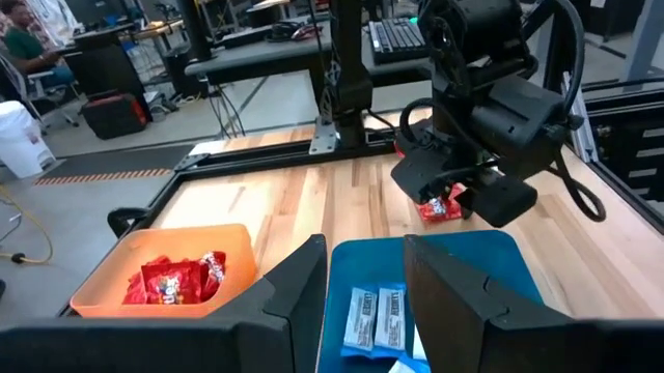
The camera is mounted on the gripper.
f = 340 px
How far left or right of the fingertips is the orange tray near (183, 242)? Left 0.220 metres
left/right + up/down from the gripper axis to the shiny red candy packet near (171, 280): Left 0.203 metres, down 0.179 metres
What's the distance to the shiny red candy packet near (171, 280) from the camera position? About 0.392 metres
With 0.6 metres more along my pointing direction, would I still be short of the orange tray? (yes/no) No
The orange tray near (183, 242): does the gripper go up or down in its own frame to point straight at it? Down
